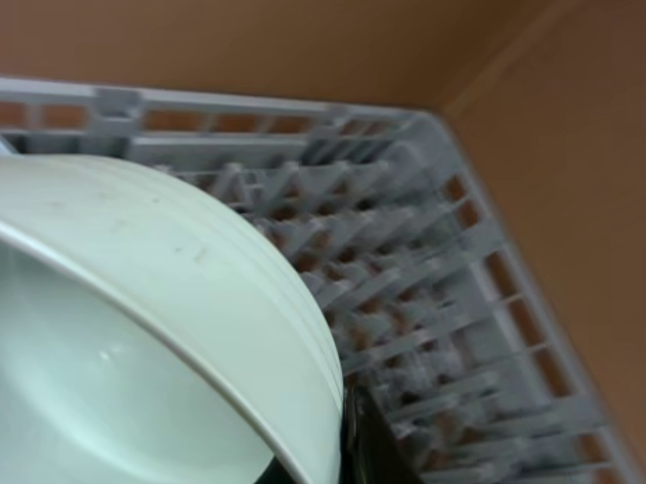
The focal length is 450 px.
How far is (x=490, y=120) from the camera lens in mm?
632

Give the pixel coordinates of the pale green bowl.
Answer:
(80, 341)

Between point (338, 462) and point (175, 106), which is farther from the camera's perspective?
point (175, 106)

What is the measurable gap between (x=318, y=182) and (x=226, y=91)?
0.495ft

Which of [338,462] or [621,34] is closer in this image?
[338,462]

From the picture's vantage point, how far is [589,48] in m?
0.518

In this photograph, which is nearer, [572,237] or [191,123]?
[191,123]

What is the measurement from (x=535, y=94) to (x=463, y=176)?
0.200 metres

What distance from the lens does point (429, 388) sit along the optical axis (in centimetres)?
42.6

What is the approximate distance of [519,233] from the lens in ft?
2.029

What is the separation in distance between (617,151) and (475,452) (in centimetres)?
37.7

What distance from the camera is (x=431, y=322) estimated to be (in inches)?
18.08

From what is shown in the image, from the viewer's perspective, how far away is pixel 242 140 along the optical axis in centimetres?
39.6

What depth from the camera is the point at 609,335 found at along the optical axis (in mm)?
544

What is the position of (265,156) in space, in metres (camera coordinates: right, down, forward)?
(-0.053, -0.079, 0.424)

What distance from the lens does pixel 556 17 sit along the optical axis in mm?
543

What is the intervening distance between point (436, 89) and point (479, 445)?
18.62 inches

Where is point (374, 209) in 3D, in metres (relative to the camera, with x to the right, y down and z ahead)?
(0.056, -0.034, 0.481)
